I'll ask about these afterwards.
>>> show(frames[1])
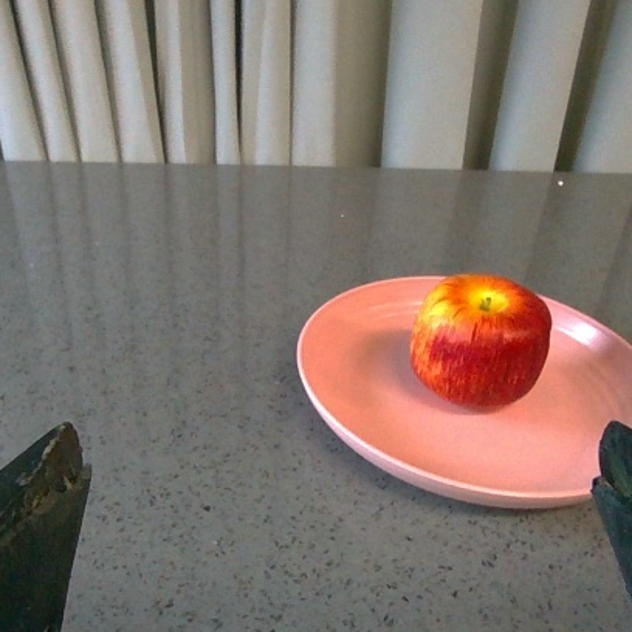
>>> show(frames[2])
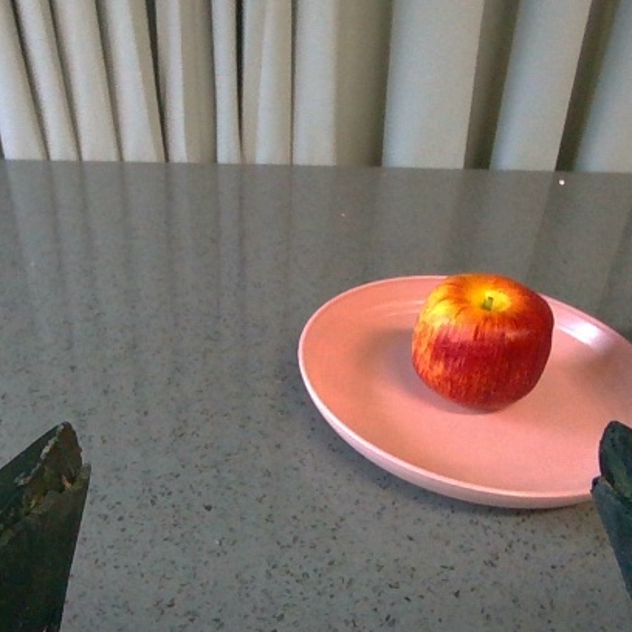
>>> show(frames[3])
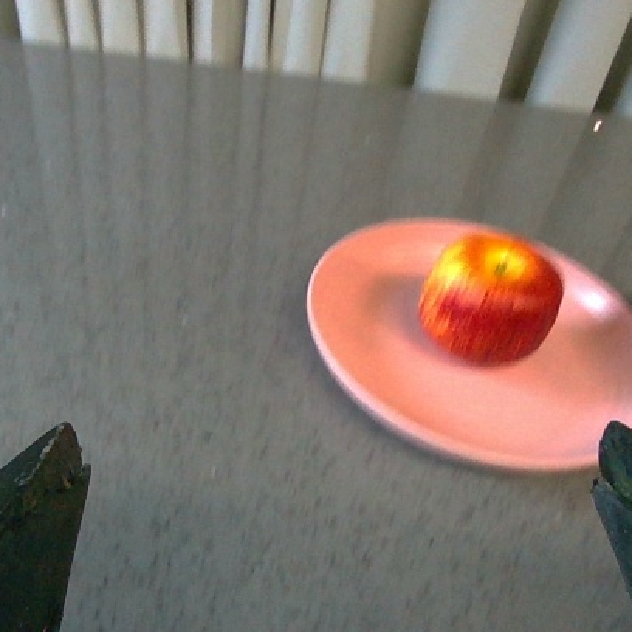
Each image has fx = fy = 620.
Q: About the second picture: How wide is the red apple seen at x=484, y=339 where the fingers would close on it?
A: 6.6 centimeters
